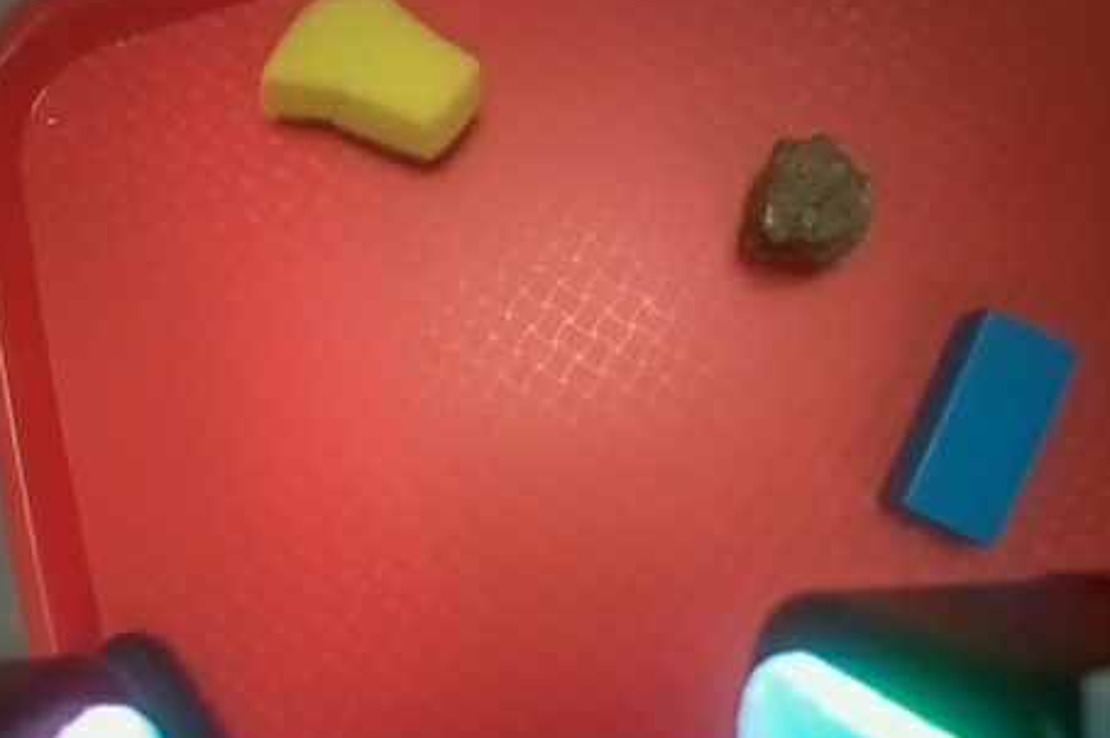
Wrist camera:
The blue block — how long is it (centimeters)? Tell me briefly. It's about 6.3 cm long.
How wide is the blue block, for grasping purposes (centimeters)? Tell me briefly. Close to 3.3 cm.
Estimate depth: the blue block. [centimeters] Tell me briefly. About 21.8 cm.
